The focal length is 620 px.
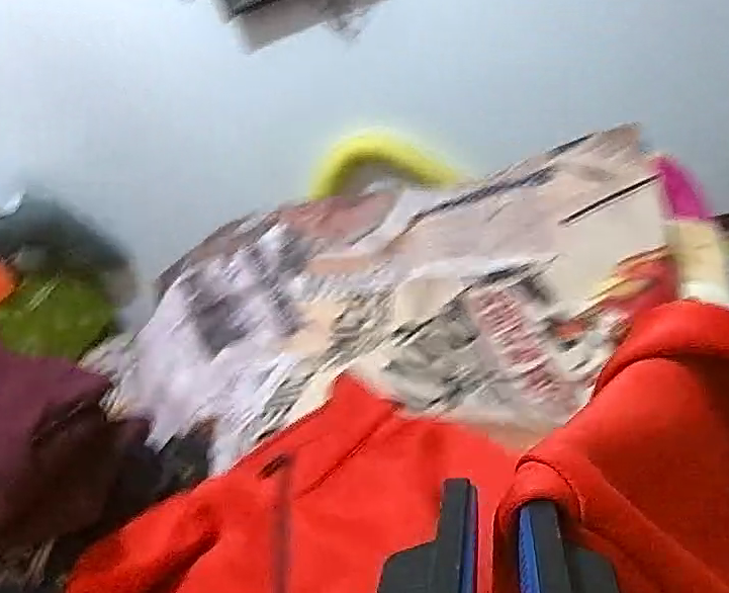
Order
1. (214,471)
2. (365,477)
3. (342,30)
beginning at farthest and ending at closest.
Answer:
(342,30), (214,471), (365,477)

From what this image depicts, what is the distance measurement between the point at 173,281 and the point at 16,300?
939 millimetres

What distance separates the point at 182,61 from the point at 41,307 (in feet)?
2.488

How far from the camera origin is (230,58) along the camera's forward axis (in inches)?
56.78

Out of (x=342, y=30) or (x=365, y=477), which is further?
(x=342, y=30)

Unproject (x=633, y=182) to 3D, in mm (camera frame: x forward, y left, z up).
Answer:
(686, -317, 142)

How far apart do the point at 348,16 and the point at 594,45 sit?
0.561 m

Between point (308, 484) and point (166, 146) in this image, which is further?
point (166, 146)

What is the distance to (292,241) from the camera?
33.85 inches

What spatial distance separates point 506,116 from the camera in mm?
1391

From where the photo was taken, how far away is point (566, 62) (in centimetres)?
128.7

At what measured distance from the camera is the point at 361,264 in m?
0.800

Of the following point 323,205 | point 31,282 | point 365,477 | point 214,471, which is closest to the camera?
point 365,477

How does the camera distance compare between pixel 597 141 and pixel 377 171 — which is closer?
pixel 597 141

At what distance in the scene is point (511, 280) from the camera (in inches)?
26.84

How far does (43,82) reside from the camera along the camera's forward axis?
1.549m

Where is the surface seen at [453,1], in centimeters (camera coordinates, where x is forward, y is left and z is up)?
(127.0, -17.3, 66.1)

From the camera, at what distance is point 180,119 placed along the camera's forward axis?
154.9 cm

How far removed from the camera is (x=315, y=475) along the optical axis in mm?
432

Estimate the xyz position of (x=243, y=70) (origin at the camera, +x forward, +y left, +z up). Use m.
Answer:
(1.453, 0.315, 0.555)

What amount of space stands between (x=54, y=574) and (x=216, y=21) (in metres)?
1.312

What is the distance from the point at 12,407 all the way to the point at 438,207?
1.787 ft

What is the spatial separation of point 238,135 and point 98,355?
25.43 inches
